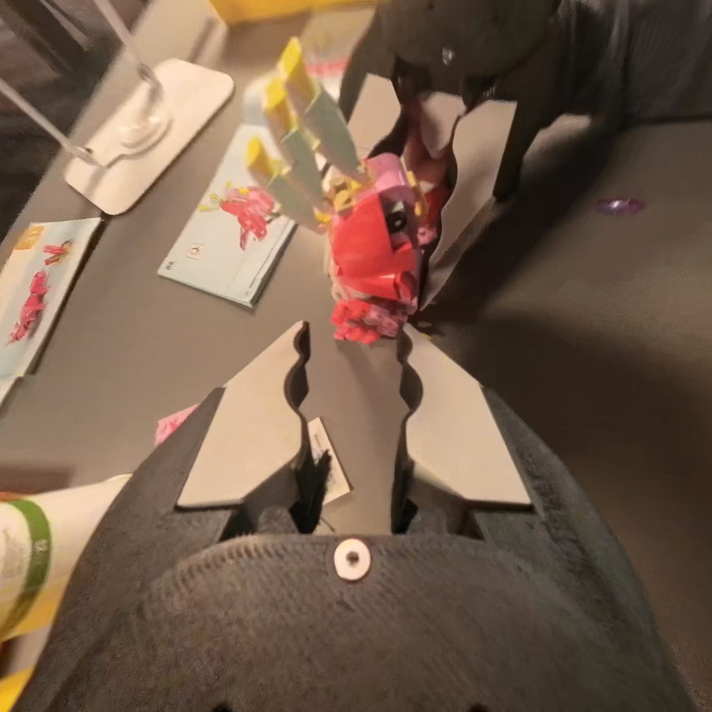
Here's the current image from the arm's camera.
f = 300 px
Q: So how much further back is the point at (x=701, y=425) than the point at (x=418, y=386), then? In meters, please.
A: By about 0.07 metres.
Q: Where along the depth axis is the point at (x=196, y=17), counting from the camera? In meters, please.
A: The point at (x=196, y=17) sits about 0.44 metres away.
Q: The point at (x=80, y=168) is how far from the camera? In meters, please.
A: 0.40 metres or so.
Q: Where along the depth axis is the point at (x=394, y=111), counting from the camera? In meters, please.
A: 0.15 metres from the camera.
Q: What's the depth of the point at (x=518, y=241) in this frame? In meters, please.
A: Close to 0.22 metres.
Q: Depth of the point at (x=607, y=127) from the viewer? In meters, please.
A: 0.23 metres.
